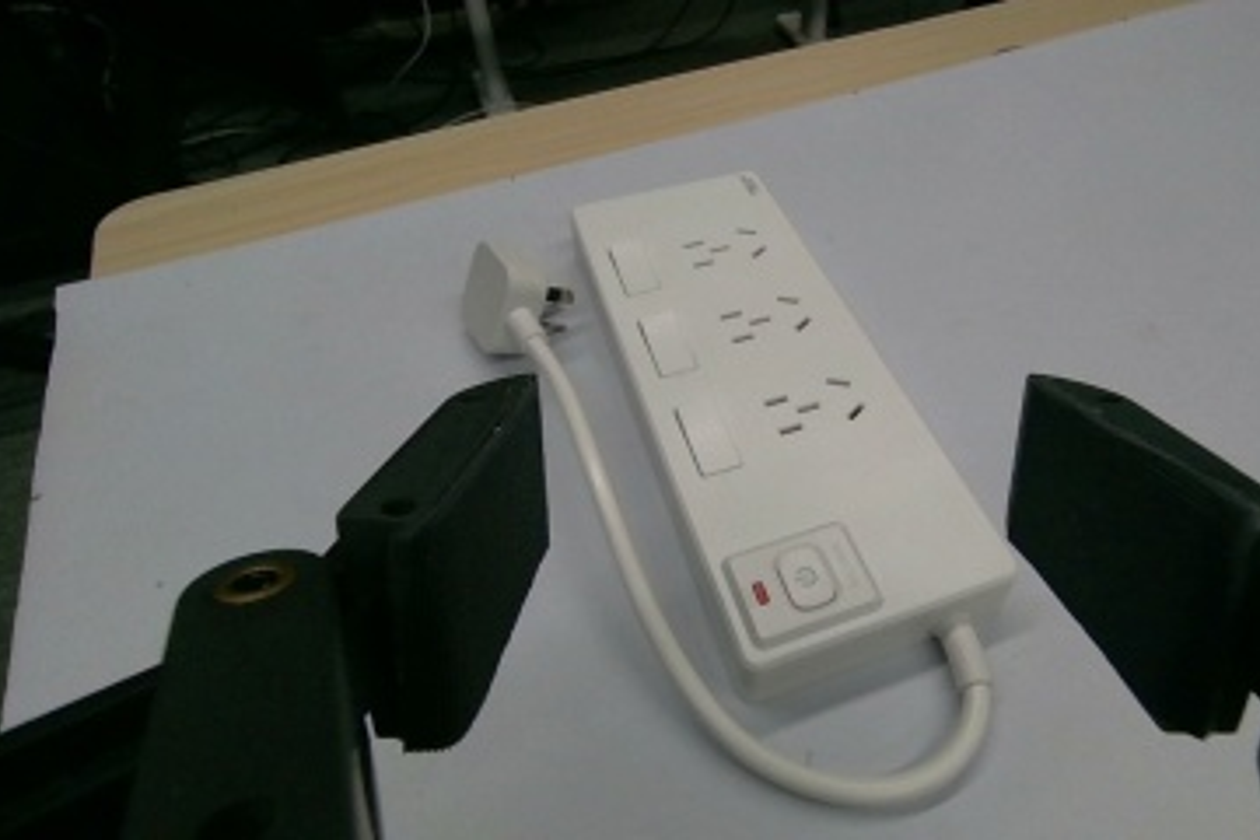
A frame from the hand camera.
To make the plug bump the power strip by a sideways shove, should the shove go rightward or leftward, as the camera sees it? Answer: rightward
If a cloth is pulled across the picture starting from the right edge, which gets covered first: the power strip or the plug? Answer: the power strip
